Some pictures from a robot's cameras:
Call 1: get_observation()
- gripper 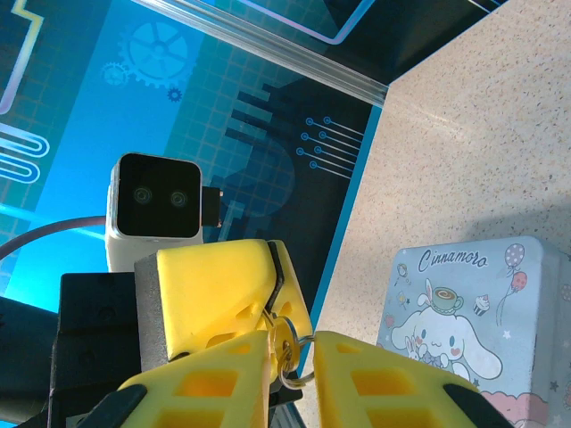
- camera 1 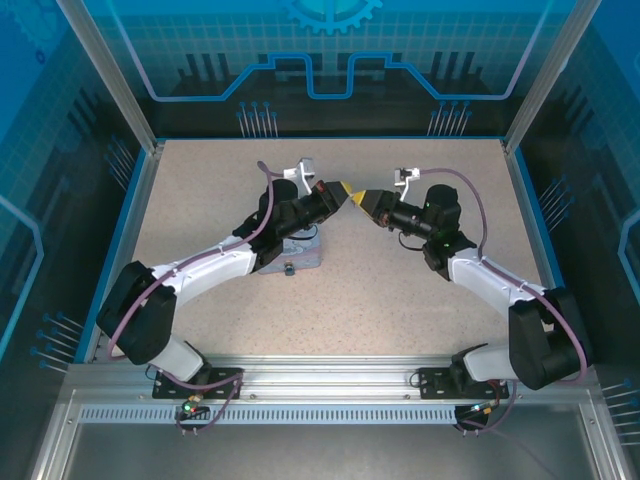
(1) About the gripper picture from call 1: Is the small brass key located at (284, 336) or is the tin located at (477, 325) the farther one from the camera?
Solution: tin
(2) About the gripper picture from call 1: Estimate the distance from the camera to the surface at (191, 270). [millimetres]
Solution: 105
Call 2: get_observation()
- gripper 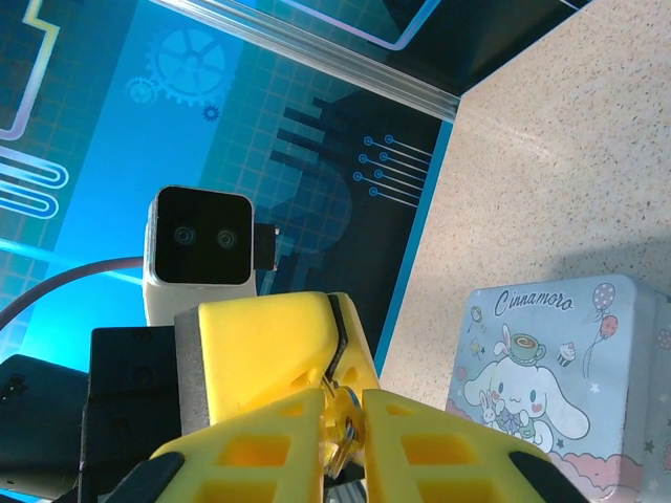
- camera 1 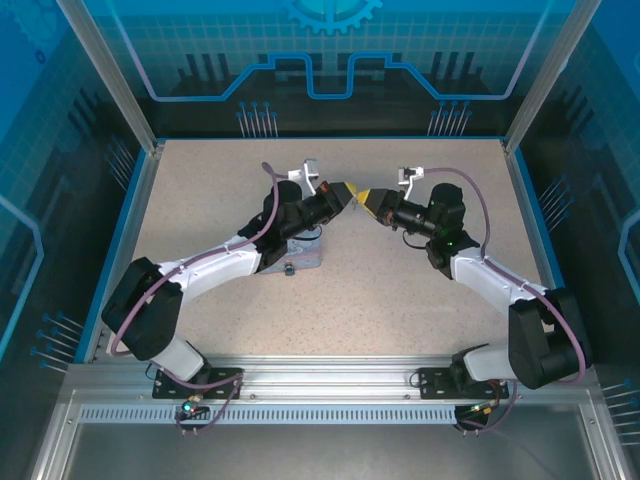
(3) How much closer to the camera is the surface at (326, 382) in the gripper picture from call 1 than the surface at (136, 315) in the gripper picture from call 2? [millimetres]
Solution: 652
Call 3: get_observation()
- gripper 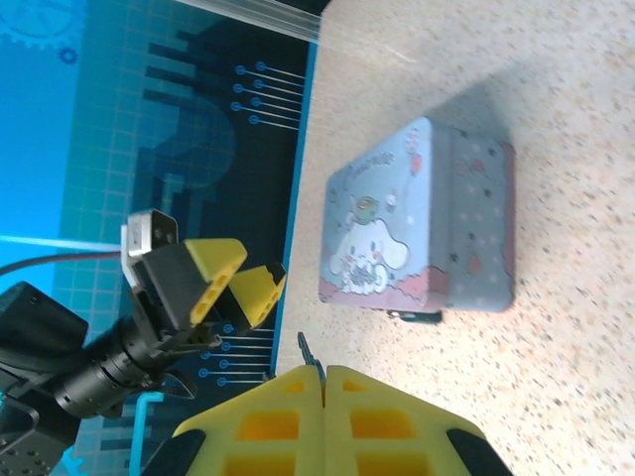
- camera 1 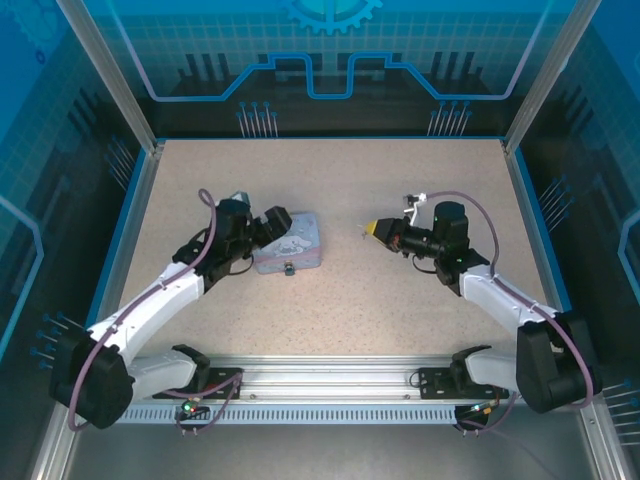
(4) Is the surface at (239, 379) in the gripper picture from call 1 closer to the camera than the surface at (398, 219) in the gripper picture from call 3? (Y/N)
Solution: Y
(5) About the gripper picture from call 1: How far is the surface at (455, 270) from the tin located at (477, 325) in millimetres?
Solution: 53
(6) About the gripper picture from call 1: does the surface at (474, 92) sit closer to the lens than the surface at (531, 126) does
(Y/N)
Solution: N
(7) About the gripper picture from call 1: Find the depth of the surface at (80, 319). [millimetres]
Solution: 136
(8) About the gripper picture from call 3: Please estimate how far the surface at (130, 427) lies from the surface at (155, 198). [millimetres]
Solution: 432
